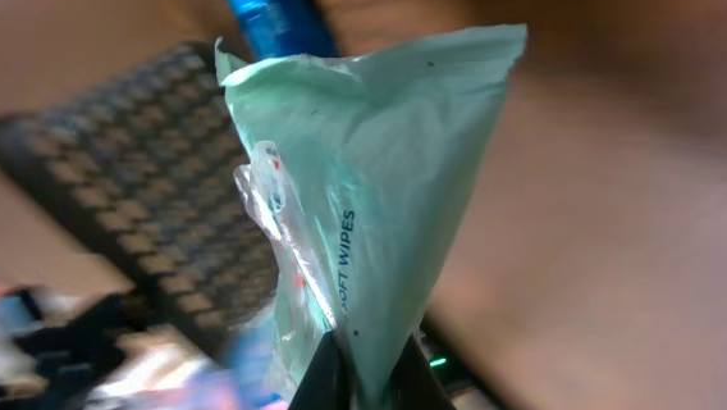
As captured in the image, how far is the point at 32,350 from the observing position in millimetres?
373

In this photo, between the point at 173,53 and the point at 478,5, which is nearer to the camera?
the point at 478,5

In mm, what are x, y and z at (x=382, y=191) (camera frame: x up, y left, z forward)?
(3, -3, 80)

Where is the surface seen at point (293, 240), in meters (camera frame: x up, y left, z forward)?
(-0.007, 0.015, 0.088)

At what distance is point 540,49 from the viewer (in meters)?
0.10

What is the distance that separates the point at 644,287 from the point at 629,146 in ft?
0.18

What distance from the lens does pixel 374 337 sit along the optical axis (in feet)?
0.25

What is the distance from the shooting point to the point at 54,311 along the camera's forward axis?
41.6 cm

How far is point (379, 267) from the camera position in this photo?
0.08 meters

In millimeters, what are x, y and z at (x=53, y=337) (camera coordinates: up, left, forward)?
(-124, 290, 380)

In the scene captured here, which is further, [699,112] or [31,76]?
[31,76]

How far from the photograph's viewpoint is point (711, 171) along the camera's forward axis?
8.7 centimetres

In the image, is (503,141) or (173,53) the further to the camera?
(173,53)

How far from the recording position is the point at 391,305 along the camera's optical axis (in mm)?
77

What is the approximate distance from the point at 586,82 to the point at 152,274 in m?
0.53

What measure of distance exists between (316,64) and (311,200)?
3.0 centimetres

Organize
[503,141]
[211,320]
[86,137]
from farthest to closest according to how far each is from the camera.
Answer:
[211,320] → [86,137] → [503,141]

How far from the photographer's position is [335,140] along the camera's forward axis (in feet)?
0.28

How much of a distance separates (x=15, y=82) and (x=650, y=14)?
3.159 feet

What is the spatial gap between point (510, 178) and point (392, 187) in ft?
0.30

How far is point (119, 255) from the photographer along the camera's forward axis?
19.26 inches

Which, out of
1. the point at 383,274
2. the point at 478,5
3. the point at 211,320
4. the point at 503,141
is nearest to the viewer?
the point at 383,274
